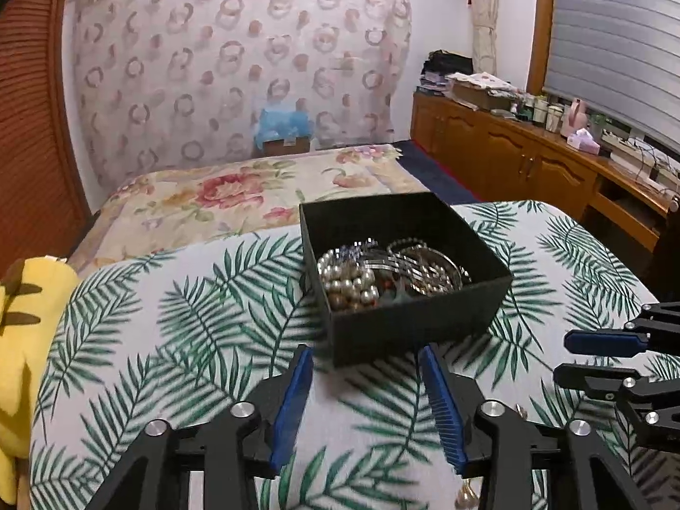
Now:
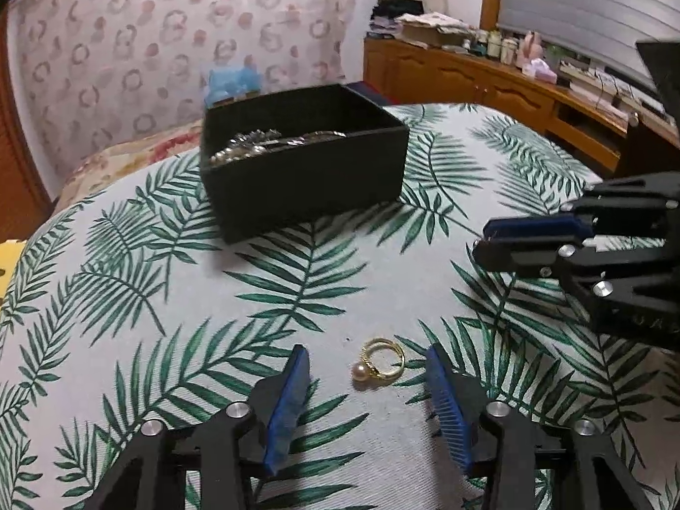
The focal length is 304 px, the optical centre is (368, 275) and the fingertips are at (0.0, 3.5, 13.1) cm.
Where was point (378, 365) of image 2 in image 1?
[475, 490]
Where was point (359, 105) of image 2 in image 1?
[456, 225]
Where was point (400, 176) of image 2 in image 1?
[495, 313]
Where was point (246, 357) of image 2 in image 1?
[367, 485]
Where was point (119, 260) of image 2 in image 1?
[208, 357]
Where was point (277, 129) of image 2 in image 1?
[376, 238]
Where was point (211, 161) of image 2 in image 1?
[318, 276]
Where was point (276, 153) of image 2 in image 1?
[404, 305]
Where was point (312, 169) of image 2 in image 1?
[429, 315]
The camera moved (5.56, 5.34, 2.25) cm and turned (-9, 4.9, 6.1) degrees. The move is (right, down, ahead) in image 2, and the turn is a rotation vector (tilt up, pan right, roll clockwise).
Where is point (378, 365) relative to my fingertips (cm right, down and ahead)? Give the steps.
Match in image 1: (475, 490)
Lens distortion: too large to triangulate
Depth: about 13.4 cm
Right of the camera = (x - centre x) * depth / focal length = (378 - 368) * 13.4 / 304 = 0.4 cm
Down from the camera = (y - centre y) * depth / focal length = (365 - 275) * 13.4 / 304 = 4.0 cm
Offset = (right, down, depth) - fingertips = (0.4, 4.0, 13.4) - (0.0, 3.5, 13.1) = (0.4, 0.5, 0.3) cm
Between the fingers? yes
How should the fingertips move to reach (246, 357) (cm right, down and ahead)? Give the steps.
Match in image 1: (367, 485)
Lens distortion: too large to triangulate
Depth: about 13.2 cm
Right of the camera: about -5.8 cm
Down from the camera: about 3.9 cm
Offset = (right, down, depth) - fingertips = (-5.8, 3.9, 13.2) - (0.0, 3.5, 13.1) = (-5.8, 0.4, 0.1) cm
Between the fingers? no
